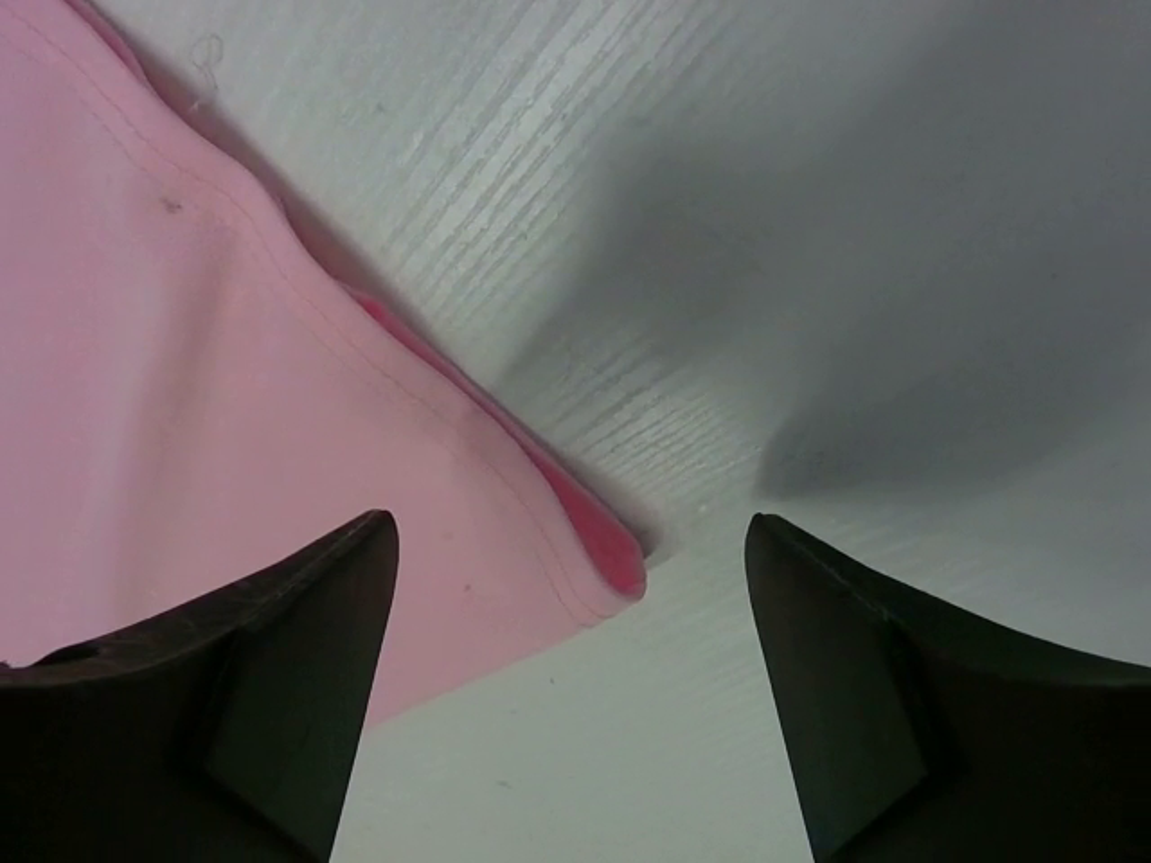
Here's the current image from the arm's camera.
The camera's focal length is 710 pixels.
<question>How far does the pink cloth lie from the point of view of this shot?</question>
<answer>186 mm</answer>
